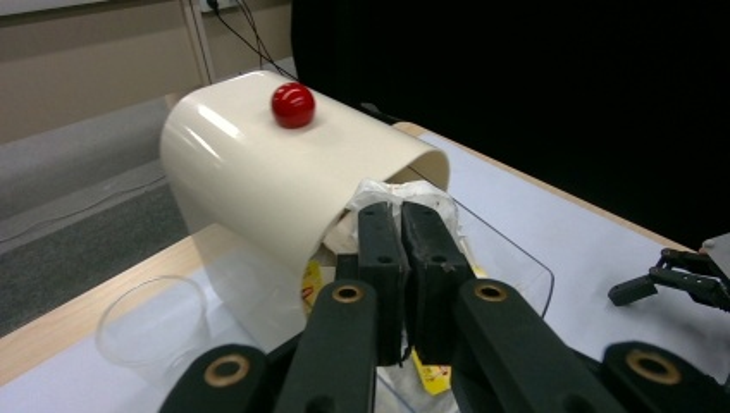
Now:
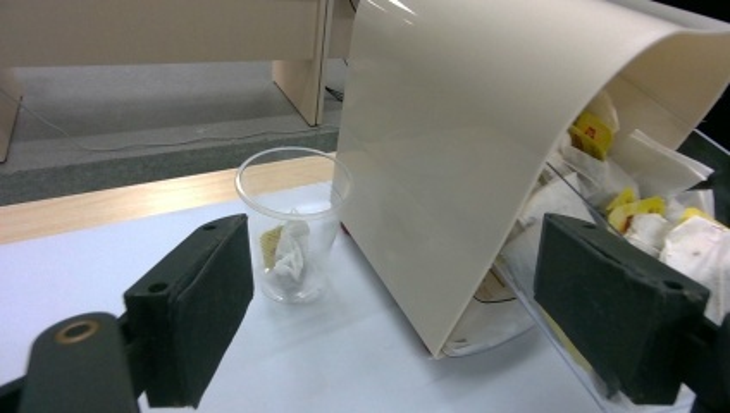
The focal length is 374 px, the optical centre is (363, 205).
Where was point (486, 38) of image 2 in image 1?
[246, 206]
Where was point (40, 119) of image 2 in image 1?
out of view
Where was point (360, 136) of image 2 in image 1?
[208, 251]
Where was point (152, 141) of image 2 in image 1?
[57, 215]
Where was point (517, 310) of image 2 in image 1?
hidden
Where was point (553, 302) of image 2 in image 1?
on the gripper
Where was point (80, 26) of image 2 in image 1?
out of view
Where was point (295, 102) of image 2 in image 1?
hidden
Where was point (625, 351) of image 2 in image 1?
on the gripper
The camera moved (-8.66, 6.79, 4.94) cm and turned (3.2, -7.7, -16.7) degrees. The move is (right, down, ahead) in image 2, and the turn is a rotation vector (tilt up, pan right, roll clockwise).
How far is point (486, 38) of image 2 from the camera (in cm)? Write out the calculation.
Match in image 1: (246, 206)
Lens distortion: small
Without the rotation = (246, 206) rotated by (-3.2, 7.7, 16.7) degrees = (300, 201)
Disparity in x = 300 - 486 = -186 px
Pixels from centre = 300 - 363 = -63 px
Depth = (focal length * move right - pixels from centre * move ahead) / disparity = (374 * (-8.66) - (-63) * 4.94) / (-186) = (-3238.84 - (-311.22)) / (-186) = -2927.62 / (-186) = 15.7 cm
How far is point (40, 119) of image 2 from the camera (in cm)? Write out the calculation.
Match in image 1: out of view, so can't triangulate
Estimated depth ≈ 149.8 cm
